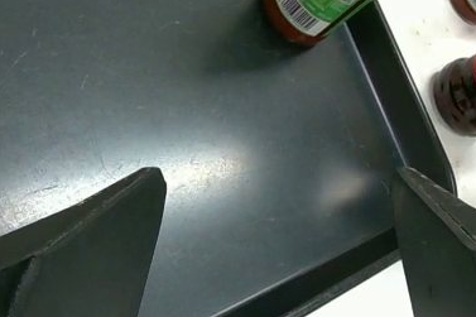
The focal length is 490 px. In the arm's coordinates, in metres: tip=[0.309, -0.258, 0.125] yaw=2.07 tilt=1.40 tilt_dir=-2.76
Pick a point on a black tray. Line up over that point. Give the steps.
Black tray: at (86, 41)
Spot straight below the gripper: (149, 251)
Offset right in the picture ~ -0.048 m
Offset up in the picture ~ 0.099 m
Picture right, in the arm's axes = (cos(yaw), sin(yaw)) = (cos(2.07), sin(2.07)) = (-0.479, 0.878)
Picture up, in the arm's axes = (-sin(yaw), cos(yaw)) = (-0.878, -0.479)
Move = offset right * picture right + offset up * picture up = -0.048 * (-0.479, 0.878) + 0.099 * (-0.878, -0.479) = (-0.064, -0.090) m
Goal = tip + move = (0.309, -0.258) + (-0.064, -0.090) = (0.245, -0.348) m
Length of the move = sqrt((-0.064)**2 + (-0.090)**2) = 0.110 m
Already lined up (within 0.02 m)? 0.110 >= 0.02, so no
